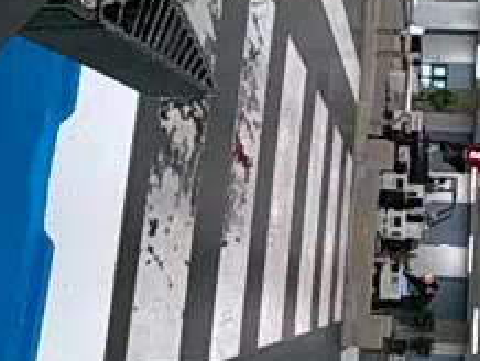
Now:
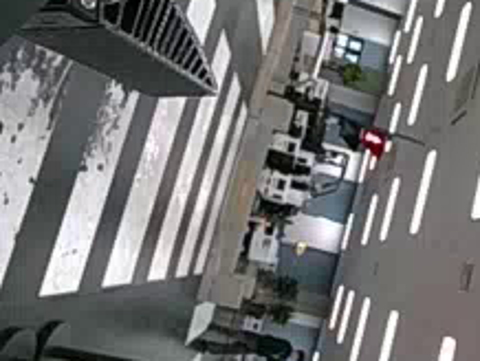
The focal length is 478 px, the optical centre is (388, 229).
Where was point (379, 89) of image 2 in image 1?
[473, 106]
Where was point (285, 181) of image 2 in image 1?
[400, 217]
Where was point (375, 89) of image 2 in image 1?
[469, 107]
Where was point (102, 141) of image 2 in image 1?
[235, 216]
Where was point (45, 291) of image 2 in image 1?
[213, 359]
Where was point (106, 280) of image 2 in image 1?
[261, 341]
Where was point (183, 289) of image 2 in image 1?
[328, 337]
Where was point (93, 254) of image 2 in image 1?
[245, 318]
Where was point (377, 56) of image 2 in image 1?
[463, 75]
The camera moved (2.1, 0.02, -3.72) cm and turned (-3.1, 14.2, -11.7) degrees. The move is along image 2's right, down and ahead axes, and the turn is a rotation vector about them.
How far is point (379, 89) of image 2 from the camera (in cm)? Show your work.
Match in image 1: (473, 106)
Lens distortion: small
Without the rotation = (473, 106) rotated by (3.1, -14.2, 11.7) degrees = (380, 89)
Disparity in x = 380 − 379 = 1 px, too small to triangulate
Estimated depth ≈ 1252.4 cm
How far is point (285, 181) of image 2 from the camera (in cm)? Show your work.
Match in image 1: (400, 217)
Lens distortion: small
Without the rotation = (400, 217) rotated by (3.1, -14.2, 11.7) degrees = (285, 181)
Disparity in x = 285 − 285 = 0 px, too small to triangulate
Estimated depth ≈ 905.8 cm
